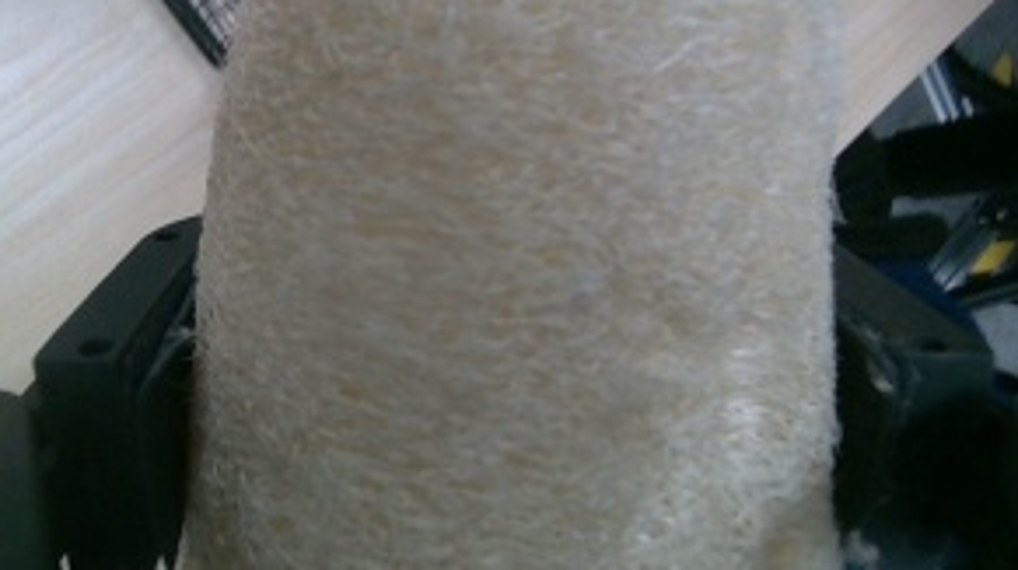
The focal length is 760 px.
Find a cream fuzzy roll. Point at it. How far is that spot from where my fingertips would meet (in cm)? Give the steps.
Where the fingertips would meet: pixel (467, 264), depth ~ 11.4 cm
Cream fuzzy roll: pixel (515, 250), depth ~ 6.0 cm
Forward = object depth - fingertip depth = 6.0 - 11.4 = -5.4 cm
Right of the fingertips ~ -0.1 cm
Down from the fingertips ~ -0.5 cm
Total distance = sqrt(forward**2 + right**2 + down**2) = sqrt((-5.4)**2 + (-0.1)**2 + (-0.5)**2) = 5.4 cm
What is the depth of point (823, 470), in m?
0.068
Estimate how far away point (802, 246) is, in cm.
6.7
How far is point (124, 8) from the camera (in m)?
0.248
